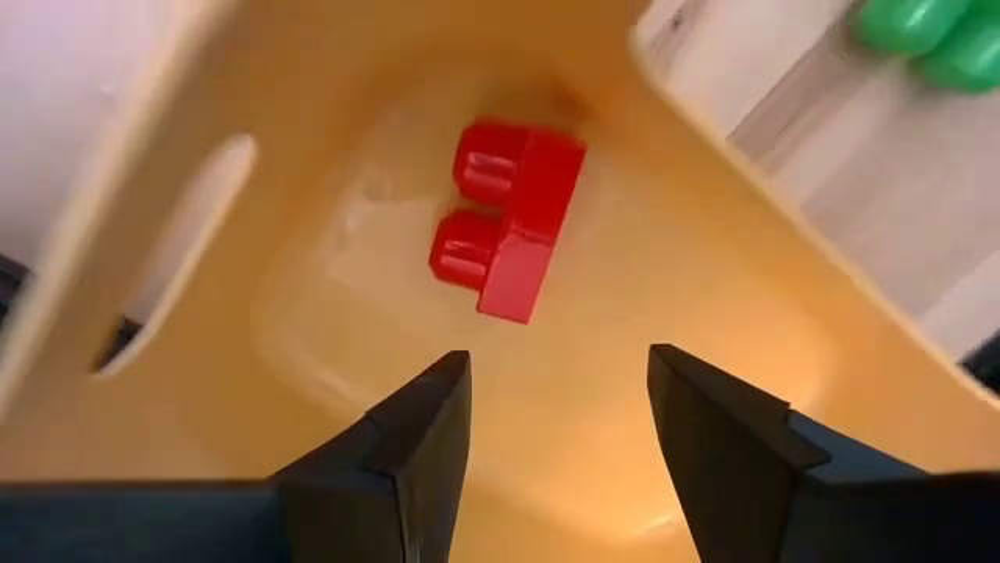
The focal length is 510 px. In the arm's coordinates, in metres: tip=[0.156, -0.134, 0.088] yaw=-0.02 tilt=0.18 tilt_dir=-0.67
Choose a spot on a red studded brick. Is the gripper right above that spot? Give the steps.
Red studded brick: at (508, 216)
Going straight down, the gripper lands at: (509, 262)
Error right in the picture: about 0.001 m
Error up in the picture: about 0.016 m
Picture right, in the arm's axes = (cos(yaw), sin(yaw)) = (cos(-0.02), sin(-0.02)) = (1.000, -0.020)
Picture up, in the arm's axes = (-sin(yaw), cos(yaw)) = (0.020, 1.000)
Move = error right * picture right + error up * picture up = 0.001 * (1.000, -0.020) + 0.016 * (0.020, 1.000) = (0.001, 0.016) m
New position = tip + move = (0.156, -0.134) + (0.001, 0.016) = (0.157, -0.118) m
Length of the move = sqrt(0.001^2 + 0.016^2) = 0.016 m
Lined up (within 0.02 m)? 0.016 < 0.02, so yes
